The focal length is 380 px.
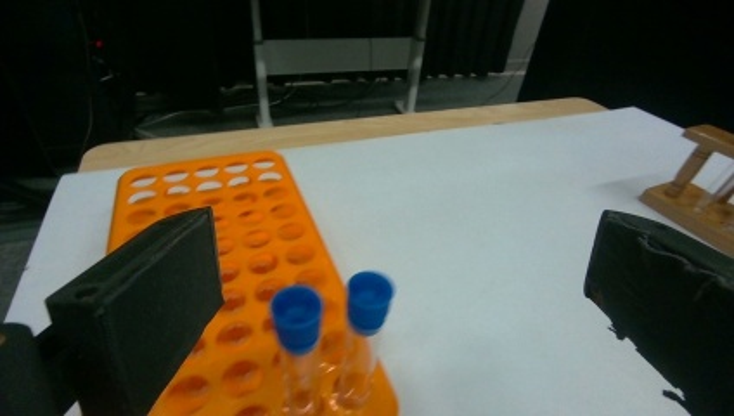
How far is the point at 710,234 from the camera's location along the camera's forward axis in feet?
1.147

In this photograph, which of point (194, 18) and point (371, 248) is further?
point (194, 18)

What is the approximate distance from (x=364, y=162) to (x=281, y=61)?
1419 millimetres

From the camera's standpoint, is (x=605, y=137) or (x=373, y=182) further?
(x=605, y=137)

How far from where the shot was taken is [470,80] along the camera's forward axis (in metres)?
2.495

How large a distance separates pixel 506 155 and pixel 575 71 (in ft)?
3.582

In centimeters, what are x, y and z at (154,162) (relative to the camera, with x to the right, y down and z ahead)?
(-23.5, -5.2, 41.4)

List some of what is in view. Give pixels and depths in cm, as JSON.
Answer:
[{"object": "orange rack", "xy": [234, 234], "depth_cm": 24.3}]

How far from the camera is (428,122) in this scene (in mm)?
559

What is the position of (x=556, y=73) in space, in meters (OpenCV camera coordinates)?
(0.697, -0.498, 1.378)

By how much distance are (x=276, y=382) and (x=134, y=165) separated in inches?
13.44

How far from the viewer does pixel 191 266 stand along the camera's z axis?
0.073m

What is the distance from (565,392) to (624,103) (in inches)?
48.28

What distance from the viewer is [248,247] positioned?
23.6 cm

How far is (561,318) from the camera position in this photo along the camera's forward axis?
0.885 ft

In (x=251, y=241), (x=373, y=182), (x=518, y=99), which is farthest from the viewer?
(x=518, y=99)

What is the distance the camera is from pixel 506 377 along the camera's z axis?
0.756 feet

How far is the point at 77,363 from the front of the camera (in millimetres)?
54
